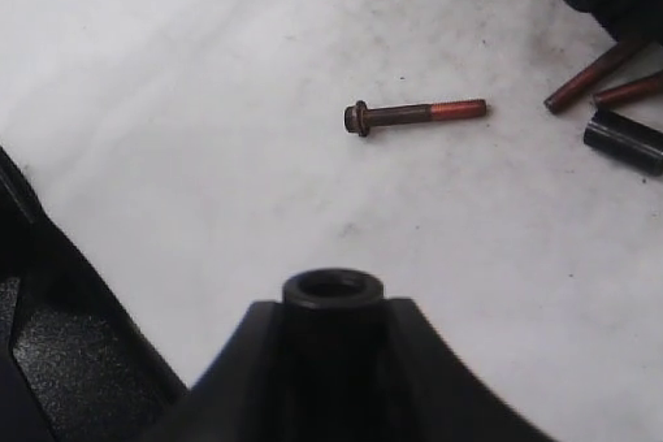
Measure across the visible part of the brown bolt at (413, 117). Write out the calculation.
True size ≈ 7.3 cm
Edges: (345, 119), (484, 116)
Size in pixels = √((484 − 345)² + (119 − 116)²) = 139 px
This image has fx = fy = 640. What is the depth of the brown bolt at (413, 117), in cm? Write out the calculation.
Depth = focal length × true size / size in pixels = 640 × 7.3 / 139 = 33.6 cm
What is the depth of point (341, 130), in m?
0.360
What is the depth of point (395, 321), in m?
0.105
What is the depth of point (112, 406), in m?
0.345
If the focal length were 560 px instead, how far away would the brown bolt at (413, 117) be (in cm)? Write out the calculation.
Depth = focal length × true size / size in pixels = 560 × 7.3 / 139 = 29.4 cm
